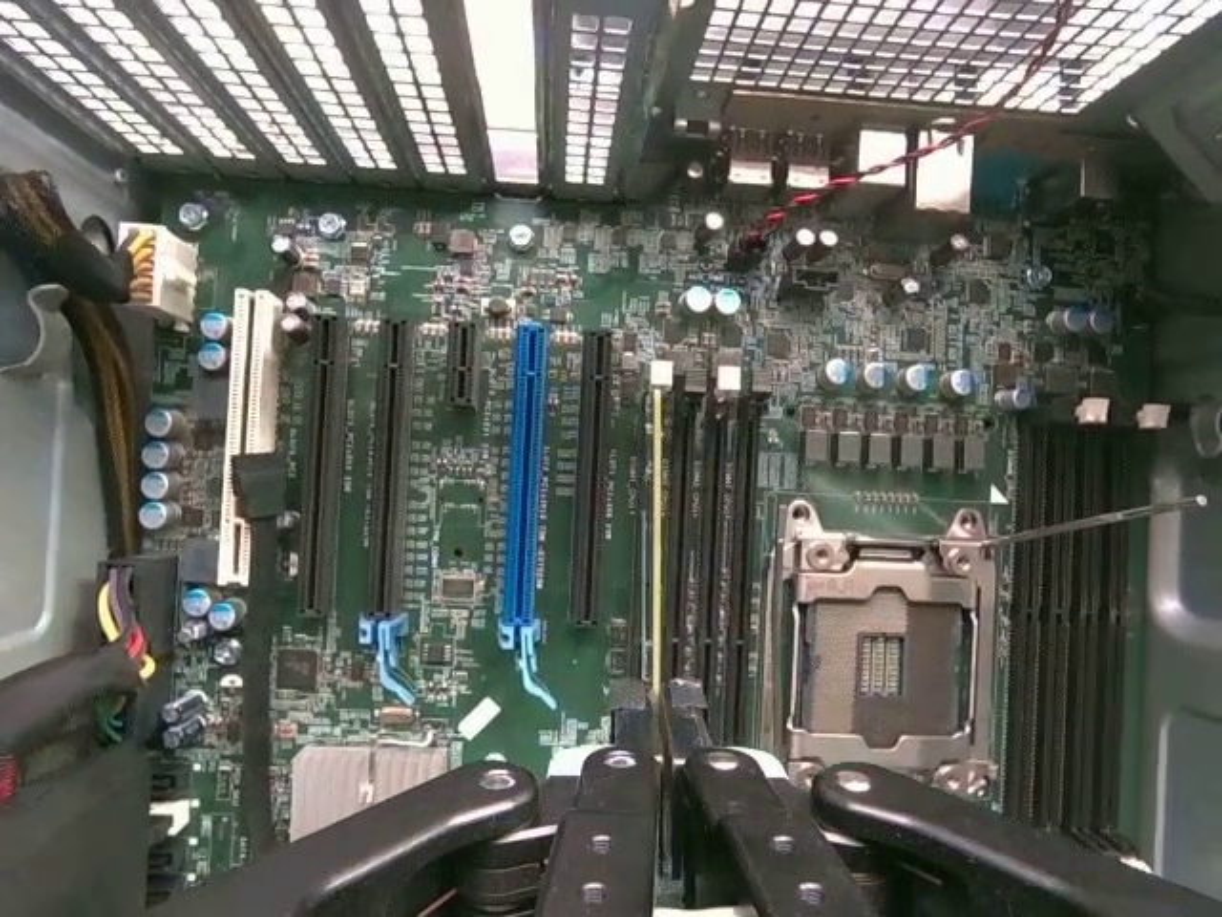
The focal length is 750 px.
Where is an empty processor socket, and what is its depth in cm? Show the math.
Pixel: (879, 660)
Edge pixels: (770, 636), (993, 639)
Apparent span = sqrt((993 - 770)^2 + (639 - 636)^2) = 223 px
Actual span ≈ 7.4 cm
Distance from the camera = focal length * actual span / apparent span = 750 * 7.4 / 223 = 24.9 cm
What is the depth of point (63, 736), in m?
0.182
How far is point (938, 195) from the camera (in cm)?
21.6
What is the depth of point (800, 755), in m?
0.234
